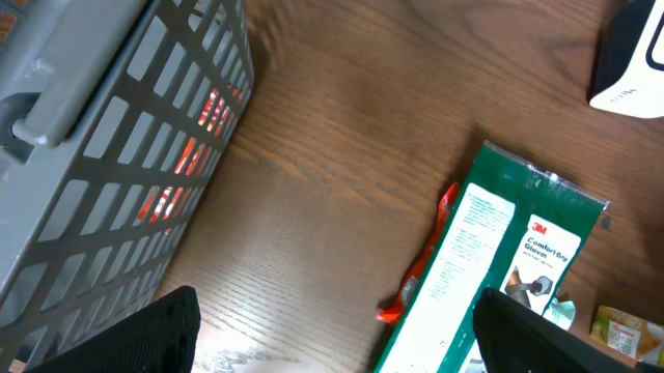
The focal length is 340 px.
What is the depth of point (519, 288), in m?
0.327
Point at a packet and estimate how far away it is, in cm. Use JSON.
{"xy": [524, 216], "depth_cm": 33.0}
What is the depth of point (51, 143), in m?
0.093
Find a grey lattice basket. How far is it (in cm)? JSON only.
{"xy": [100, 193], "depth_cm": 15.0}
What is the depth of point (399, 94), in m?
0.381
